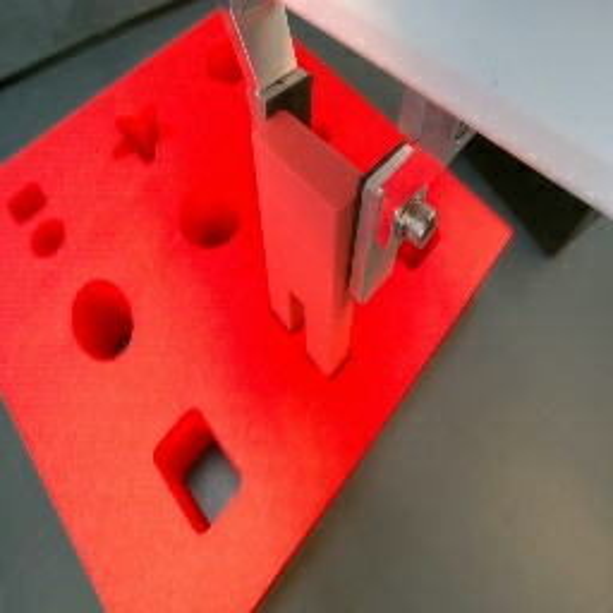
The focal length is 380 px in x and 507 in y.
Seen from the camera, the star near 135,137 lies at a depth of 23.9 cm.
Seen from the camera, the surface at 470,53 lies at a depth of 6.6 cm.
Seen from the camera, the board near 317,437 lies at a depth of 16.4 cm.
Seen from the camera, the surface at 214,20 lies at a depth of 26.4 cm.
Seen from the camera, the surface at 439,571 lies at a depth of 19.0 cm.
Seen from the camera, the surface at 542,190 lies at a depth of 24.5 cm.
